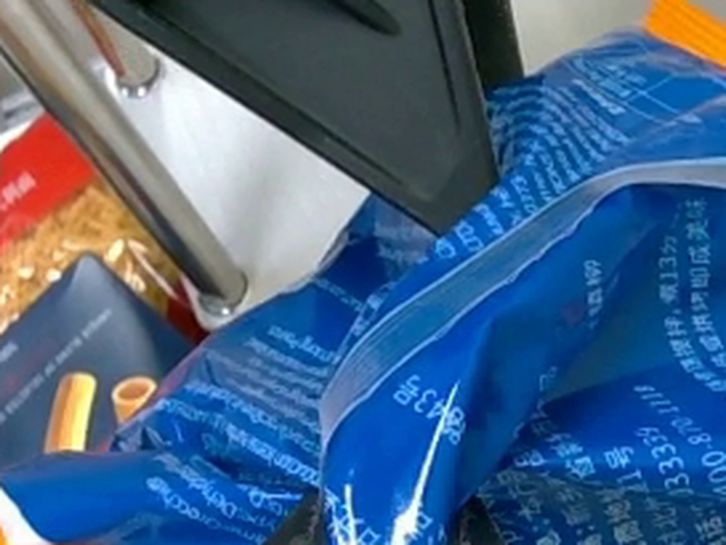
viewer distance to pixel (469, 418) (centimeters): 12.4
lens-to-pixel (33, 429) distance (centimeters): 51.4
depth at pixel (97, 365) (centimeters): 52.2
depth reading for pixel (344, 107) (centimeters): 17.4
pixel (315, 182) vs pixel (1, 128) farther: pixel (1, 128)
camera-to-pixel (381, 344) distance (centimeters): 13.6
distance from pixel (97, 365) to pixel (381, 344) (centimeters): 41.0
